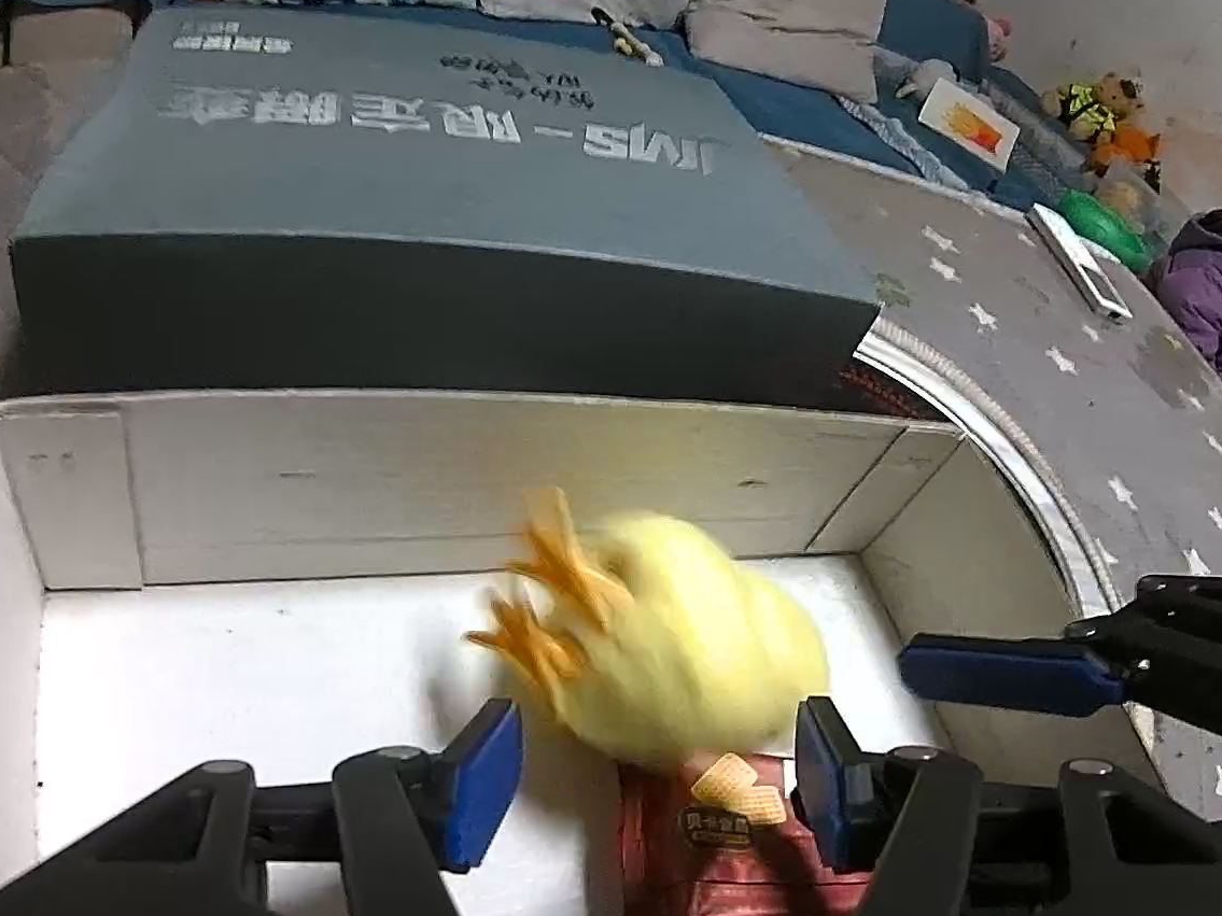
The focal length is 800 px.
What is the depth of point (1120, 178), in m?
1.700
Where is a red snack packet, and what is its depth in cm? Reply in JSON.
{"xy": [699, 869], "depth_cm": 16.7}
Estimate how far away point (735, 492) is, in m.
0.235
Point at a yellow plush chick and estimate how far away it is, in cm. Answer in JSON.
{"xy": [663, 650], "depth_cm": 15.2}
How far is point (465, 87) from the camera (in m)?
0.272
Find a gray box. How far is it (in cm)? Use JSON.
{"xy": [298, 198], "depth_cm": 19.2}
